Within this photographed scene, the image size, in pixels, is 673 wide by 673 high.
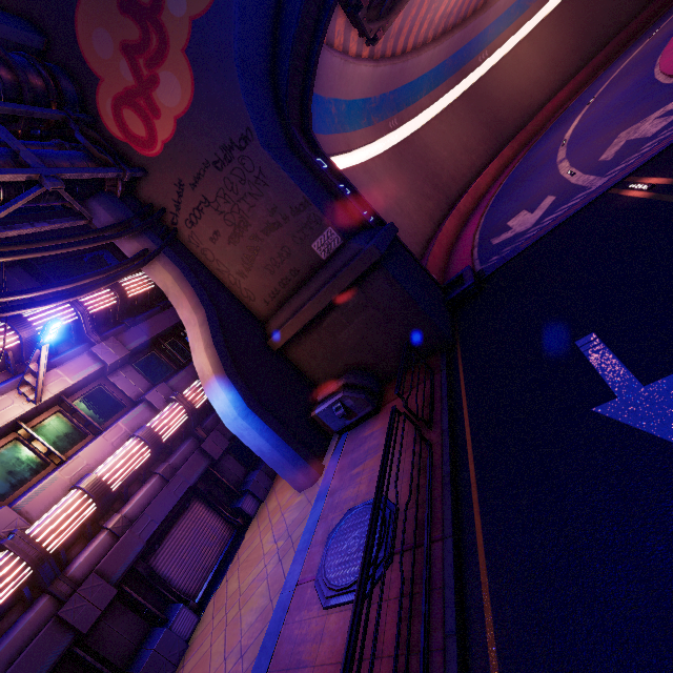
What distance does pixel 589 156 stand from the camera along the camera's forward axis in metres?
15.4

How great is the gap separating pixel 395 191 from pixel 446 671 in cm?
2192

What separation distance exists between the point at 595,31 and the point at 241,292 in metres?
47.2

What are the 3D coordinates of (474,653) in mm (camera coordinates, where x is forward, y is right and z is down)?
(3975, 1633, 3745)

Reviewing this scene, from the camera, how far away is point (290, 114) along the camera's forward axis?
11859mm

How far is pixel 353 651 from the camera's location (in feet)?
11.5

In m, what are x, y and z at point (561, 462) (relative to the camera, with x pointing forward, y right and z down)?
(5.02, 3.35, 1.87)

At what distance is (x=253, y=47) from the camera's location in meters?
9.88

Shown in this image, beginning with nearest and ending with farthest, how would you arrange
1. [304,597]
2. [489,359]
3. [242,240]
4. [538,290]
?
1. [304,597]
2. [489,359]
3. [538,290]
4. [242,240]

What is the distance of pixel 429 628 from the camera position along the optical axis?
4371mm

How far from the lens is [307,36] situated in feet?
39.1

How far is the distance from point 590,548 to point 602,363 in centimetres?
324

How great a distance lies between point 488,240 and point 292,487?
14783 mm

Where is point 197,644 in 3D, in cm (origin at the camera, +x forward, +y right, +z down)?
(811, -336, 741)

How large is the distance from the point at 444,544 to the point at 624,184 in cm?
1208

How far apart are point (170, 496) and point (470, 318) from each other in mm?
11005

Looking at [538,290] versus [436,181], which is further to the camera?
[436,181]

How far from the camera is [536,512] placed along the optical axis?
15.4 feet

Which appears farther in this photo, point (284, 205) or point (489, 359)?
point (284, 205)

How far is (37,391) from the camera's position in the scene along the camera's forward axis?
28.7 ft

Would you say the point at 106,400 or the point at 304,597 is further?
the point at 106,400

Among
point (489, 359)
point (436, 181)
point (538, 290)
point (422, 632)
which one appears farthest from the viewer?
point (436, 181)

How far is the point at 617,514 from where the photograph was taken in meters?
3.98
